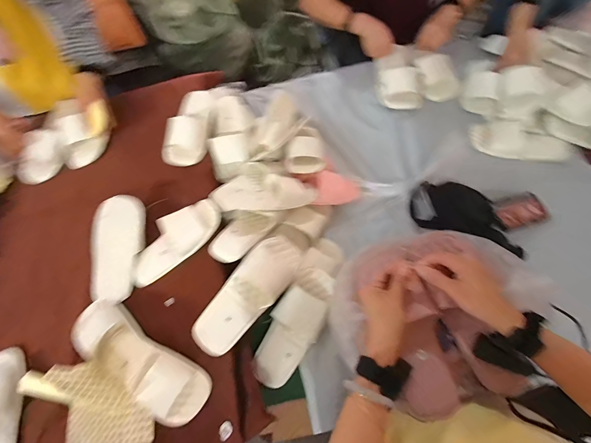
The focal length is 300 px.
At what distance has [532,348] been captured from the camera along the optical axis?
1.255ft

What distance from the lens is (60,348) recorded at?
77.6cm

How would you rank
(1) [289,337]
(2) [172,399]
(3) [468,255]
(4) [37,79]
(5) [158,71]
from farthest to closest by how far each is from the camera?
(5) [158,71]
(4) [37,79]
(1) [289,337]
(2) [172,399]
(3) [468,255]

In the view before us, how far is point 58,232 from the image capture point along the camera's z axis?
84.5cm

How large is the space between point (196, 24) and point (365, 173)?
51.60 inches

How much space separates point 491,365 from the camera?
0.44m

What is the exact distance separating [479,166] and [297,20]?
1.54m

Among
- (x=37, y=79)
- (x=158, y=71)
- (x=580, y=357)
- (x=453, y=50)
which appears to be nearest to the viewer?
(x=580, y=357)

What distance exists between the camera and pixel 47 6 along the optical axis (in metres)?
0.77

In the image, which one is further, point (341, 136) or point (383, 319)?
point (341, 136)

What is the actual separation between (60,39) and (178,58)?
0.84 meters

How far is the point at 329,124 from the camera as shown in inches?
35.84

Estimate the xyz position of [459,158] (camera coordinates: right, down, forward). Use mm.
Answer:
(488, -189, 879)

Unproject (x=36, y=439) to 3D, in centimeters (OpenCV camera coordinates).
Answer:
(-50.2, 42.2, 61.0)

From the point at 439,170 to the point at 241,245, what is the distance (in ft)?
2.09

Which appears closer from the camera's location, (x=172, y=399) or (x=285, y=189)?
(x=172, y=399)

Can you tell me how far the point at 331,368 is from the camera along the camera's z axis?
0.66 meters

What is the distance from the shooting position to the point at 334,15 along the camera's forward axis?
93.0 cm

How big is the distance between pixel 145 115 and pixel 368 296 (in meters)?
0.90

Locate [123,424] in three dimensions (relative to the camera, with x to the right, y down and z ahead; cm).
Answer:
(-32.9, 38.6, 59.8)

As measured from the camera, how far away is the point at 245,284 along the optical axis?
0.65 m

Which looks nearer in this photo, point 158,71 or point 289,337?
point 289,337

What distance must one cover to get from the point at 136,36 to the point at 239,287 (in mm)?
1260
